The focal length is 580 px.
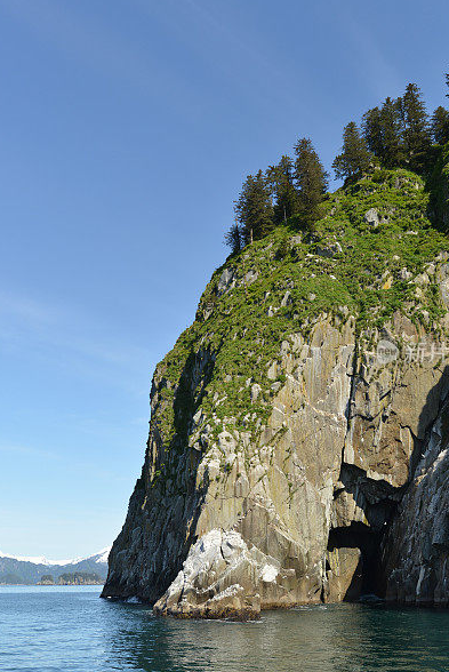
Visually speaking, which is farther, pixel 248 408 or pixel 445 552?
pixel 248 408

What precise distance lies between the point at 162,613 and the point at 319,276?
4140cm

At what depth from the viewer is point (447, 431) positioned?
55.4 meters

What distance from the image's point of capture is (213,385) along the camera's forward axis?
212ft

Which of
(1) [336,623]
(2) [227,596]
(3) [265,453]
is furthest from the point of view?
(3) [265,453]

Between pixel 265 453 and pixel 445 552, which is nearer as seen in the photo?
pixel 445 552

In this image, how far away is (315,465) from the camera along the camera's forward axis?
58500mm

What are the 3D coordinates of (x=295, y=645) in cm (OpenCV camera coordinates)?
(371, 1614, 2945)

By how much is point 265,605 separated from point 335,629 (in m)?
16.8

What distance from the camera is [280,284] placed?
71513 mm

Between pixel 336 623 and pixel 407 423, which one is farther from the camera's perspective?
pixel 407 423

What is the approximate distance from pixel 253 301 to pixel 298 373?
52.7ft

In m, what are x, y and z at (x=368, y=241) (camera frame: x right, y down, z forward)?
(18.64, -12.14, 73.85)

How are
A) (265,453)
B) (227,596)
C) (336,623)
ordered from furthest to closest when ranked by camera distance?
(265,453), (227,596), (336,623)

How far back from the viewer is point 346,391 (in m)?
62.0

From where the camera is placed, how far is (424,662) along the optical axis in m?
23.1

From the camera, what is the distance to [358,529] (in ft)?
201

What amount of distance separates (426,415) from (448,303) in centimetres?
1303

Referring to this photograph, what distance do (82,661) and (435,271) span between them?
172ft

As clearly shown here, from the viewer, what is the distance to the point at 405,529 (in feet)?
179

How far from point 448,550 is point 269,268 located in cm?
4402

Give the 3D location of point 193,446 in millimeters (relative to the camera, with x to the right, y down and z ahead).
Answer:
(-3218, 11710, 60895)

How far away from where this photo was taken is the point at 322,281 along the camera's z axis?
69.3 m
